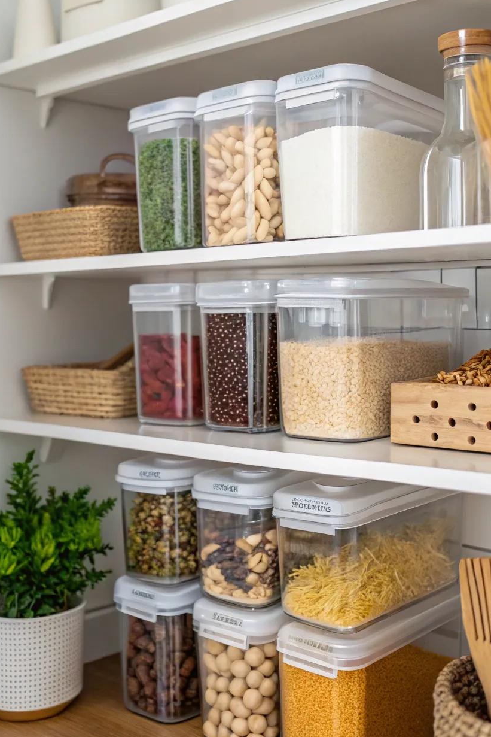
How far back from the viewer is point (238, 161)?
1.25 meters

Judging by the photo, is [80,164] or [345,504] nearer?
[345,504]

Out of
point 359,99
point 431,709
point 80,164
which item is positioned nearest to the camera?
point 359,99

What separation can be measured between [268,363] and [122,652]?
0.57 metres

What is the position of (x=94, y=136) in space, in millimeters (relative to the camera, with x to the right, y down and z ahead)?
(-310, -475, 1795)

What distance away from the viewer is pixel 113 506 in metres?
1.72

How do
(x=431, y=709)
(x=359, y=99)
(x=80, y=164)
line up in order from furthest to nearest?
1. (x=80, y=164)
2. (x=431, y=709)
3. (x=359, y=99)

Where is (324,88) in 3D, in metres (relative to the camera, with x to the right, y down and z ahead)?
(0.10, -0.36, 1.13)

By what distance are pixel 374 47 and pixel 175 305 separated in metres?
0.51

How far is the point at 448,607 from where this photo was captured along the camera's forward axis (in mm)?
1356

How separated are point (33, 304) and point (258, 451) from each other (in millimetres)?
726

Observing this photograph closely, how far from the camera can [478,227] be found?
3.18 ft

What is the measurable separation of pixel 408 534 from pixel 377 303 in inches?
13.5

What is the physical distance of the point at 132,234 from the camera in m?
1.54

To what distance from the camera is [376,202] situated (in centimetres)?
115

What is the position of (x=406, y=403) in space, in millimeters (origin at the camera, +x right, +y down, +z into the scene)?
(210, 46, 1143)

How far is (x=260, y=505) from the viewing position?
130 cm

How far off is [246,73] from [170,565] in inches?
33.1

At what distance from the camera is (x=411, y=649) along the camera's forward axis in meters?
1.28

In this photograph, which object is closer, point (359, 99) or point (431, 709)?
point (359, 99)

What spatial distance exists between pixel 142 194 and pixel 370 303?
0.42m

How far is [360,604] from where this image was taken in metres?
1.19

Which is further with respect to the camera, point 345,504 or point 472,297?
point 472,297
